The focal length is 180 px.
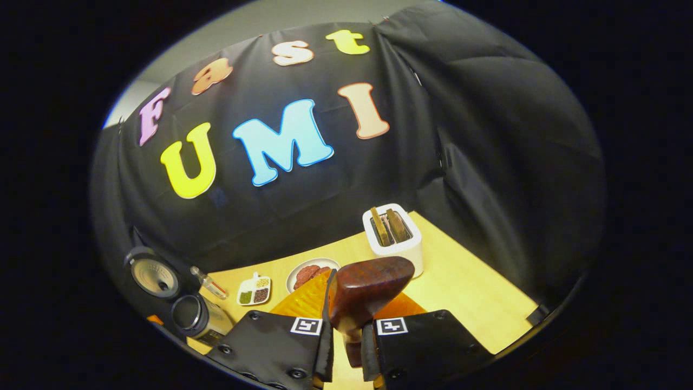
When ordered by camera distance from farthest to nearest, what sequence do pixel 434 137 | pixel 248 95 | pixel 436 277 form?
pixel 434 137
pixel 248 95
pixel 436 277

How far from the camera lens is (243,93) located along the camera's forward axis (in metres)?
0.49

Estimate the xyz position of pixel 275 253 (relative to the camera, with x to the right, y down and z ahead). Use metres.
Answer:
(-0.340, 0.292, 0.725)

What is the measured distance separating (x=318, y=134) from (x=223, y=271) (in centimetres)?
89.6

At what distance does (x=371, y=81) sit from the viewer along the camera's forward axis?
627 millimetres

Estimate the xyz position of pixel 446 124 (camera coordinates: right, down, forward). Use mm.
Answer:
(460, -390, 639)

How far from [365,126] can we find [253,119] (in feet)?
1.55

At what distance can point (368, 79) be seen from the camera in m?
0.62

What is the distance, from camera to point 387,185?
0.79 m

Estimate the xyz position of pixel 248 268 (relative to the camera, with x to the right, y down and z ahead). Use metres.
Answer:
(-0.459, 0.366, 0.640)

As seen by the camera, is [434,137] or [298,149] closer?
[298,149]

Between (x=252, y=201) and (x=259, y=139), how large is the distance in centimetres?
28.5

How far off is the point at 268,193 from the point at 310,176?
0.19m

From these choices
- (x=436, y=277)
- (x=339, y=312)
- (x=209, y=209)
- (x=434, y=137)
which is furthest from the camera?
(x=434, y=137)

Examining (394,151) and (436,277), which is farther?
(394,151)

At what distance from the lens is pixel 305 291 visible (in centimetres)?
10.1

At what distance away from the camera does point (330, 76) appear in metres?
0.57

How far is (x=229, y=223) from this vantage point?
0.63m

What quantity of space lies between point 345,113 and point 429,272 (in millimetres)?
722

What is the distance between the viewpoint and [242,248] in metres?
0.68

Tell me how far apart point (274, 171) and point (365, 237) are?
0.46m

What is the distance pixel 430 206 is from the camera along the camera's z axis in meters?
0.81

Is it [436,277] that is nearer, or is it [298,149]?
[436,277]
